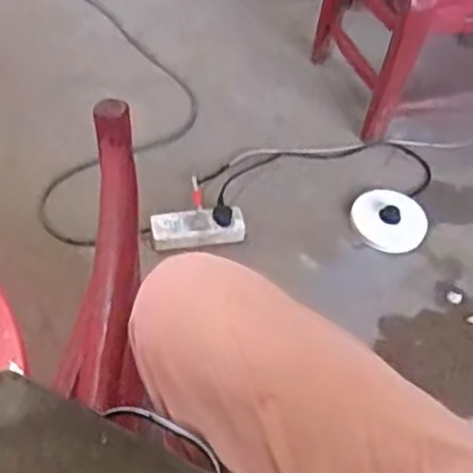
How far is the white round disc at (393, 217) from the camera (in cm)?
111.7
